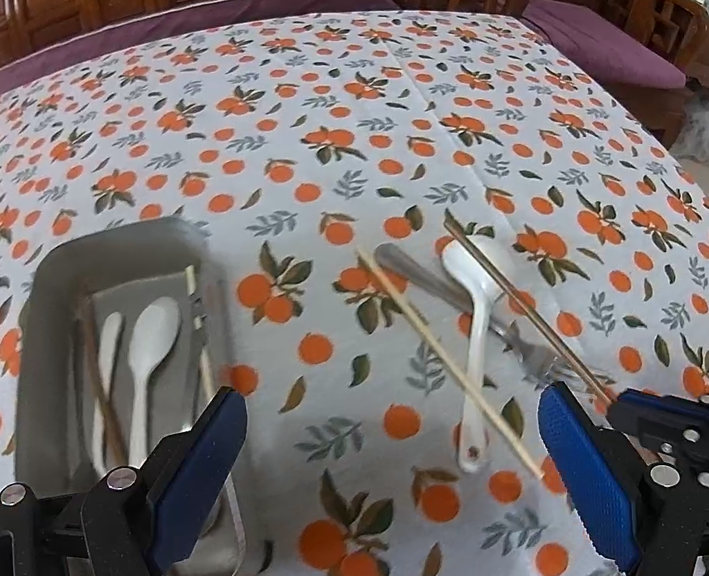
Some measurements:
nearer the camera, the point at (74,178) or the point at (111,290): The point at (111,290).
the point at (574,344) depth (from camera): 261 mm.
the point at (433,79) vs the point at (419,150) farther: The point at (433,79).
the point at (608,288) depth estimate: 289 mm.
